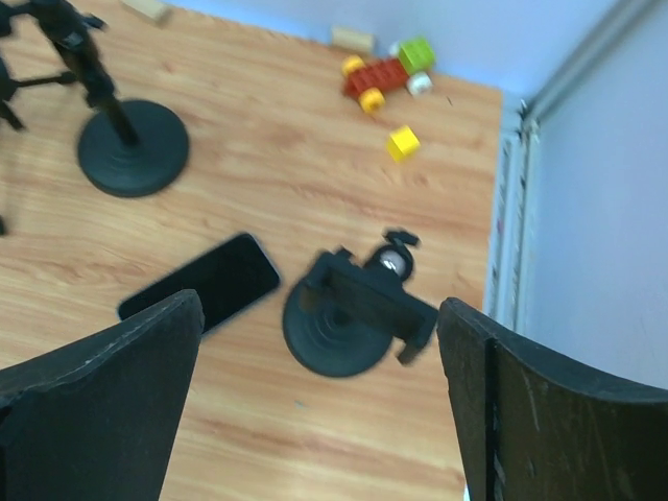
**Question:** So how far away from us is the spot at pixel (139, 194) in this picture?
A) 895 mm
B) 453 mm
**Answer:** B)

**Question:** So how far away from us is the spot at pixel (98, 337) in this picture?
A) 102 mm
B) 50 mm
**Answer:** A)

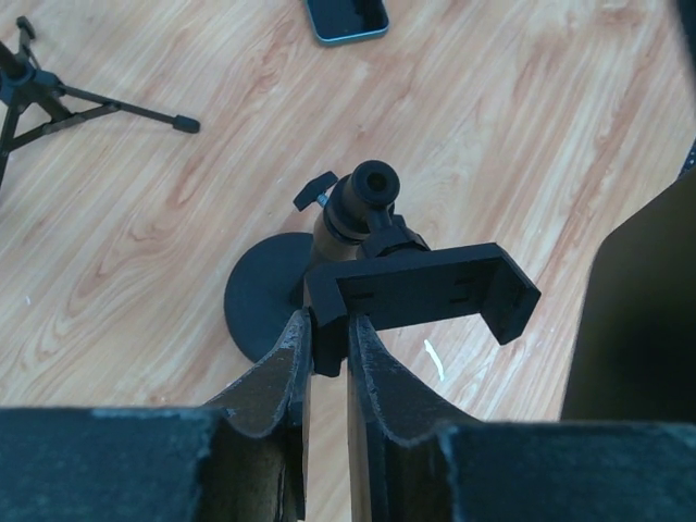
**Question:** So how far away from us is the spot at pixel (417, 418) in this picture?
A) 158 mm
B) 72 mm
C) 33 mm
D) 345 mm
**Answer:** B)

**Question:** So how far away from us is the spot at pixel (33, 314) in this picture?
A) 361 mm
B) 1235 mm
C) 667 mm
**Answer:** A)

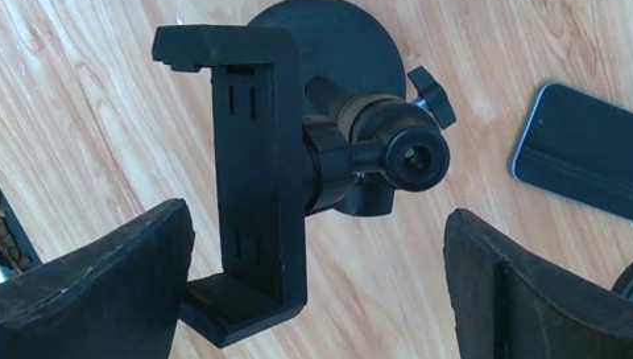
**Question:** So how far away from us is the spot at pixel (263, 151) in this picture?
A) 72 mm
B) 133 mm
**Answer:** B)

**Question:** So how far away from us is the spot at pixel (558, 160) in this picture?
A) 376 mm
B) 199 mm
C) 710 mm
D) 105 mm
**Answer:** A)

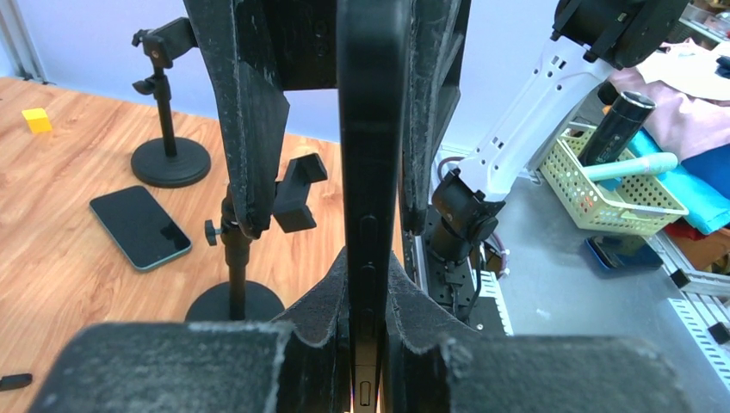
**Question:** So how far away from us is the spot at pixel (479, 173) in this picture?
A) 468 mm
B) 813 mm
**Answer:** A)

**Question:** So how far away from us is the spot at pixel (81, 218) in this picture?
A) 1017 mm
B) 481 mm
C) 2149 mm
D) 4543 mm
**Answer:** B)

